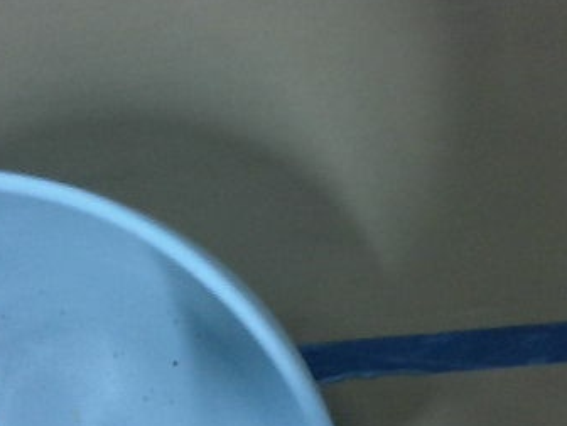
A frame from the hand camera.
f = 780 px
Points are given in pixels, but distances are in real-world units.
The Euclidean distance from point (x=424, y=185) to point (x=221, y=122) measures 5 cm.
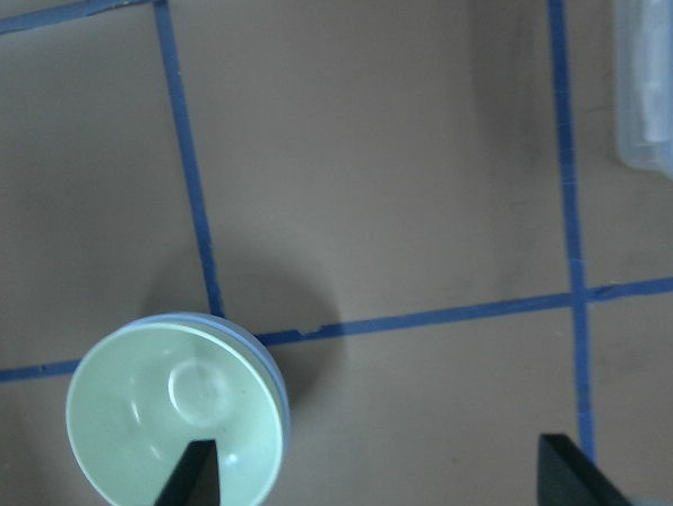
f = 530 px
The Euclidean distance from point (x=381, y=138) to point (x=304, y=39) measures 8 cm.
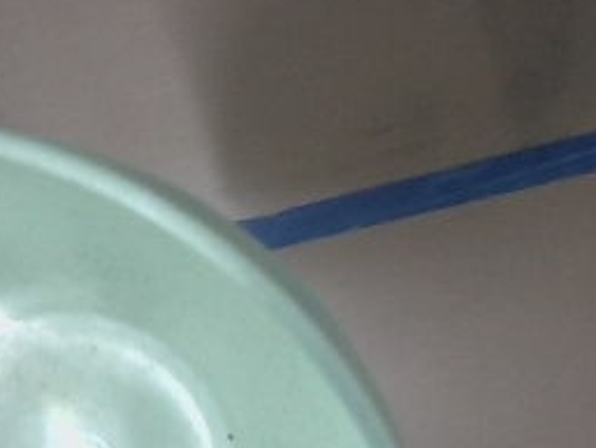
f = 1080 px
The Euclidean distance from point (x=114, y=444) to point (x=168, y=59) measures 12 cm.
